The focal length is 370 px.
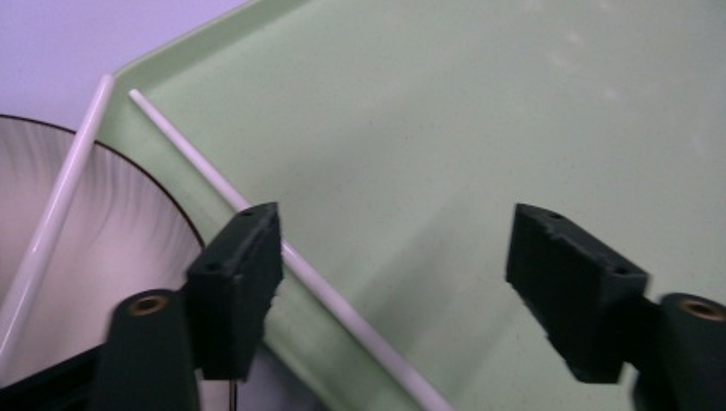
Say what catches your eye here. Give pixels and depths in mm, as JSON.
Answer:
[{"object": "stick", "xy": [204, 166], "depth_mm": 148}]

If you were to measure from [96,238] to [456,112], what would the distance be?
0.16 m

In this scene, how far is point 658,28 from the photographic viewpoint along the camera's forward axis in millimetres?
231

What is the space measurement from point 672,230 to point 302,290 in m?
0.16

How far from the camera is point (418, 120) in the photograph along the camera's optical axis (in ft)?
0.58

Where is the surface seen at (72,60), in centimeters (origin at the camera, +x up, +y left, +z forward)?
(6.8, 13.6, 17.3)

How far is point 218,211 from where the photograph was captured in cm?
14.1

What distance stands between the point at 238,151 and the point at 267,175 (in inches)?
0.67

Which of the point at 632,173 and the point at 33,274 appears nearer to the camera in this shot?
the point at 33,274

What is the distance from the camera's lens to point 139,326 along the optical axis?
0.06 m

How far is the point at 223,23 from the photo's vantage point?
0.17 m

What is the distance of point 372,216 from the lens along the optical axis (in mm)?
150

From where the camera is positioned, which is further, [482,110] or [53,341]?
[482,110]

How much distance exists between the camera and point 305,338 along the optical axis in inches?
4.91

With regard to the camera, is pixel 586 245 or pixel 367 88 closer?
pixel 586 245

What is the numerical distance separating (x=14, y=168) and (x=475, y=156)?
6.76 inches

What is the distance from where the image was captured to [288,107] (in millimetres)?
170

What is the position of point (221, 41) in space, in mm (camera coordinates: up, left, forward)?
(78, 68, 177)
